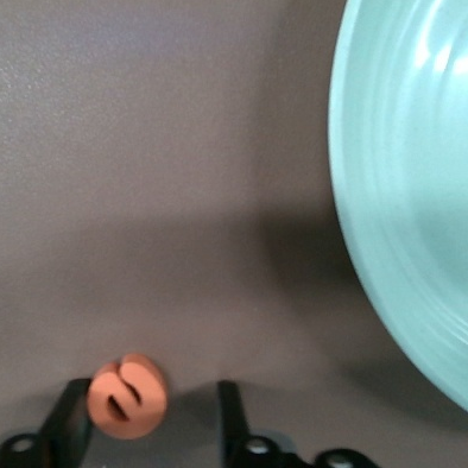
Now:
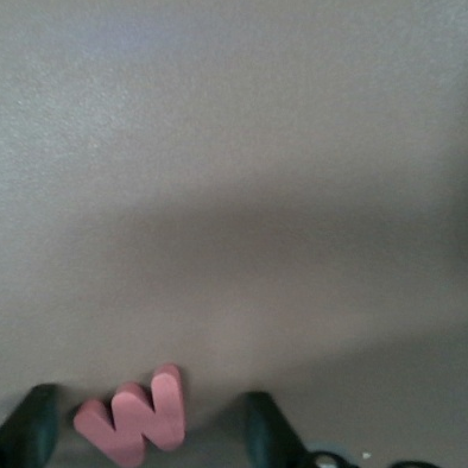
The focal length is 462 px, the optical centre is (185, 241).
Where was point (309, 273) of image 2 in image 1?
[84, 204]
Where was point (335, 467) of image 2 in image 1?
on the gripper
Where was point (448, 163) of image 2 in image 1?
[223, 112]
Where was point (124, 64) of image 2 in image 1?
out of view
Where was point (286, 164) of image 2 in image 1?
[70, 93]
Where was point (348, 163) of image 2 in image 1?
[129, 100]
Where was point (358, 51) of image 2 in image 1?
out of view
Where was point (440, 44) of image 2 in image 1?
out of view
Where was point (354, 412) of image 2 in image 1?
[119, 345]
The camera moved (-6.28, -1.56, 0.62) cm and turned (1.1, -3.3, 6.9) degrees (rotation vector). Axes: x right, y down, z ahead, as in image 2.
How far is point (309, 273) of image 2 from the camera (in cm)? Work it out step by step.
In image 1: (84, 204)
Lens distortion: small
Corrected for the turn = (84, 204) rotated by (-1.1, 3.3, -6.9) degrees = (108, 224)
Parallax in x = 108 − 309 = -201 px
Pixels from centre = 108 − 185 = -77 px
Depth = (focal length × move right − pixels from centre × move ahead) ÷ parallax = (462 × (-6.28) − (-77) × 0.62) ÷ (-201) = (-2901.36 − (-47.74)) ÷ (-201) = -2853.62 ÷ (-201) = 14.2 cm
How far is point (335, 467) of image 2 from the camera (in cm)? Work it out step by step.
In image 1: it moves with the camera, so can't triangulate
Estimated depth ≈ 11.0 cm
